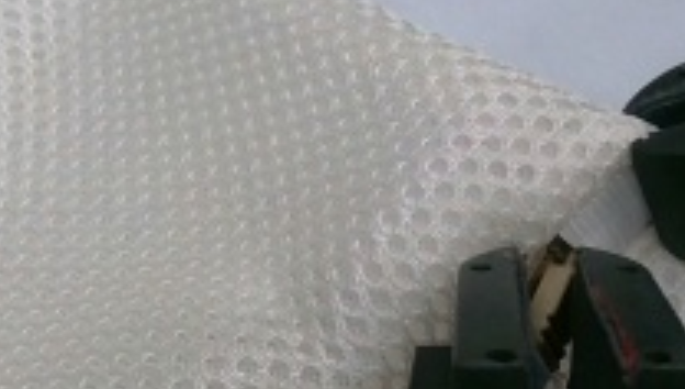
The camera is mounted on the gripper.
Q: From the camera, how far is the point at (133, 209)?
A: 16.4 cm
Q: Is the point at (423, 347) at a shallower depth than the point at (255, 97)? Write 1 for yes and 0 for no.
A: 1
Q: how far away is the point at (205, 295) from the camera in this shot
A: 14.0 cm
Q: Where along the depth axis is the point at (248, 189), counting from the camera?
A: 15.1 cm
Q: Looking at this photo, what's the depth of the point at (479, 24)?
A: 22.5 cm
